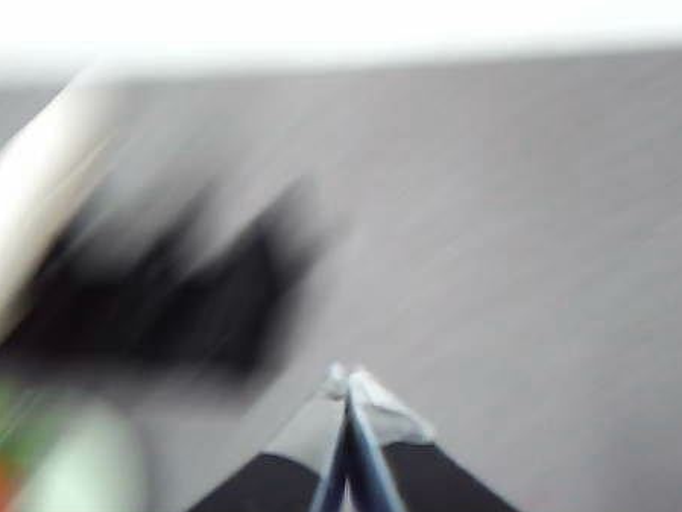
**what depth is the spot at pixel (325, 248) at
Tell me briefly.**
The spot at pixel (325, 248) has a depth from the camera of 57.2 centimeters.

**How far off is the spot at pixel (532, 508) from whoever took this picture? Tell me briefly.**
Measured from the camera, the spot at pixel (532, 508) is 38.8 centimeters away.

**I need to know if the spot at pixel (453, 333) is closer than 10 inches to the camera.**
no

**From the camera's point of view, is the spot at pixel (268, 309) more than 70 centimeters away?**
no

